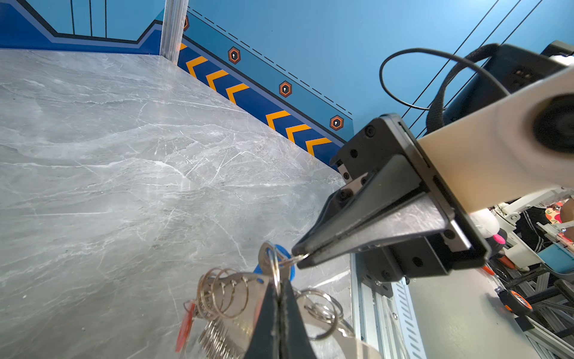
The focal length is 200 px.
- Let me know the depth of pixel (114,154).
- 299 mm
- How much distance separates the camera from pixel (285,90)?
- 657 mm
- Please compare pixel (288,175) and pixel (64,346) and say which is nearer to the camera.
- Pixel (64,346)
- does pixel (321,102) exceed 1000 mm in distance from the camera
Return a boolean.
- False
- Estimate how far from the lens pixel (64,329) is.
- 161 mm
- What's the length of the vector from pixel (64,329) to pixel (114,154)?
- 212 mm
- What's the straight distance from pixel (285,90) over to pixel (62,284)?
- 630 mm
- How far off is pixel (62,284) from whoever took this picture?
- 178 mm
